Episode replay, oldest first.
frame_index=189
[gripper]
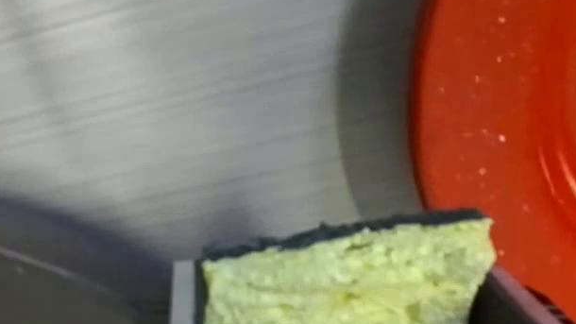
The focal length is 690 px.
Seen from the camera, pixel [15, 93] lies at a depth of 208 millimeters.
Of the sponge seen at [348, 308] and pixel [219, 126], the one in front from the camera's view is the sponge seen at [348, 308].
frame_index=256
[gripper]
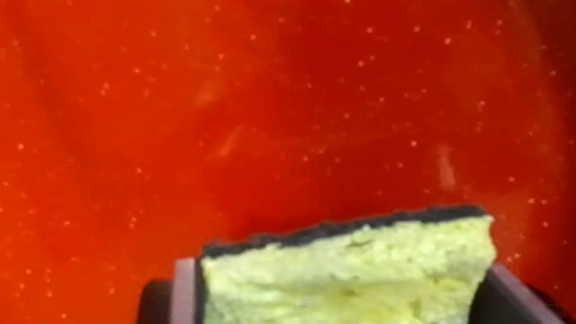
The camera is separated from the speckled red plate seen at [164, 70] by 176 millimeters.
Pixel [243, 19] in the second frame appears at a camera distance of 170 millimeters.
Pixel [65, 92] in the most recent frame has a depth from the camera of 179 millimeters.
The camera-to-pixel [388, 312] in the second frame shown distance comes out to 160 millimeters.
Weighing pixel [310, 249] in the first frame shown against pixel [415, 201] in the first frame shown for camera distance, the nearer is pixel [310, 249] in the first frame shown.
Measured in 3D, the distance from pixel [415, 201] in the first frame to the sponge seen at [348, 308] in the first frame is 93 millimeters.
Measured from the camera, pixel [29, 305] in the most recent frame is 205 millimeters away.
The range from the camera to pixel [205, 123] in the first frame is 218 millimeters.
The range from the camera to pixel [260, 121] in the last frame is 180 millimeters.
